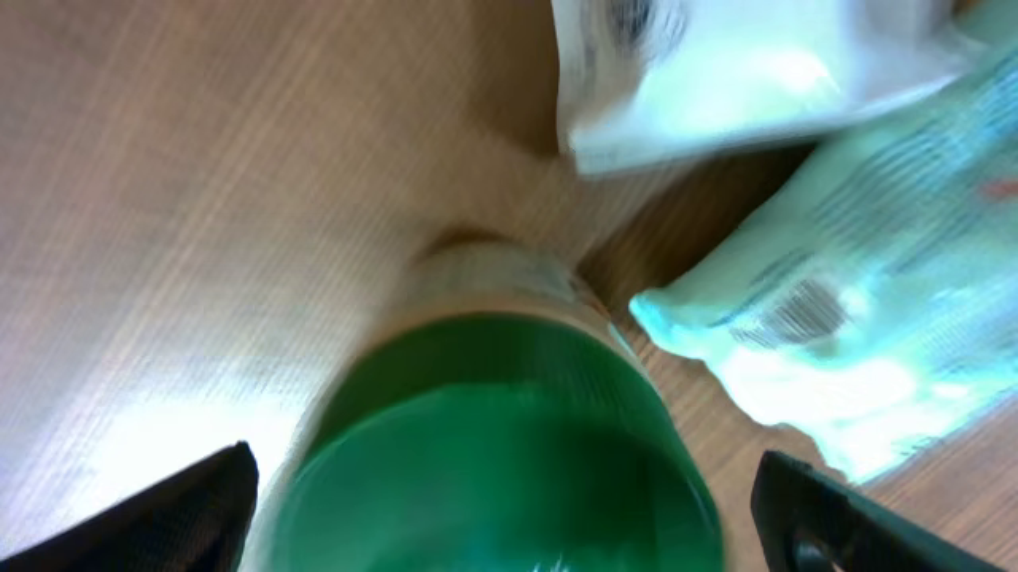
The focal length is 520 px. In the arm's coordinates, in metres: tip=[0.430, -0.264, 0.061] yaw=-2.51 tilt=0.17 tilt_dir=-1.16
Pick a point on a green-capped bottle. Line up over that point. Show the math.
Green-capped bottle: pixel (493, 453)
Spot straight below the gripper: (497, 348)
Gap right in the image ~ -0.002 m
Gap up in the image ~ 0.020 m, after correcting for the viewing angle (in raw pixels, the point is below the landing spot)
Image right, in the arm's axes = (cos(yaw), sin(yaw)) = (cos(-2.51), sin(-2.51)) = (-0.807, -0.590)
Image up, in the arm's axes = (-sin(yaw), cos(yaw)) = (0.590, -0.807)
Move = gap right * image right + gap up * image up = -0.002 * (-0.807, -0.590) + 0.020 * (0.590, -0.807) = (0.013, -0.015) m
Target = tip + move = (0.430, -0.264) + (0.013, -0.015) = (0.443, -0.279) m
Distance to move = sqrt(0.013**2 + (-0.015)**2) = 0.01985 m
Lined up to begin with (within 0.02 m)? 0.01985 < 0.02, so yes
